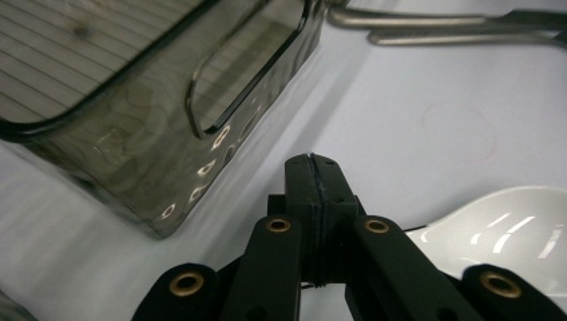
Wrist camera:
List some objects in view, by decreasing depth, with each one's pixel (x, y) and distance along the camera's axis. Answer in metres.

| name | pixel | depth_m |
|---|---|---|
| metal tongs | [519, 26] | 0.198 |
| white ceramic spoon | [522, 230] | 0.129 |
| transparent gray plastic container | [142, 104] | 0.070 |

